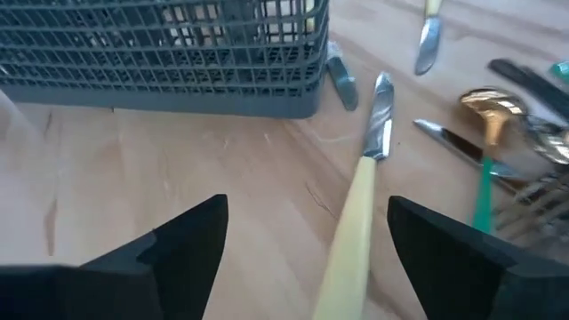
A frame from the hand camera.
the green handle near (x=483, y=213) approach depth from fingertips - 3.1 centimeters
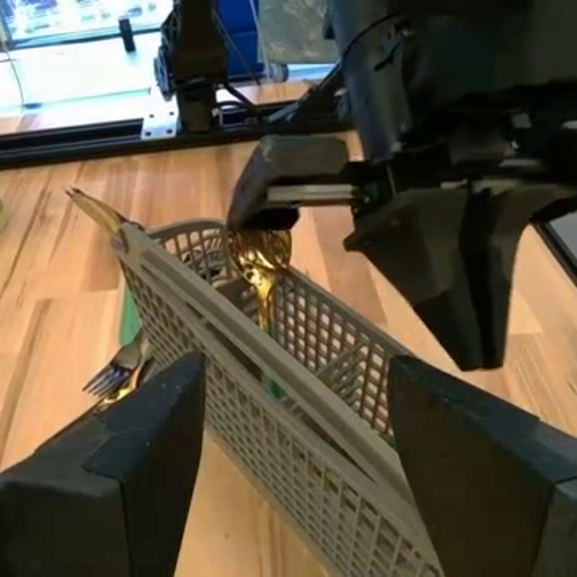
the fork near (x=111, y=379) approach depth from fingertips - 30.6 centimeters
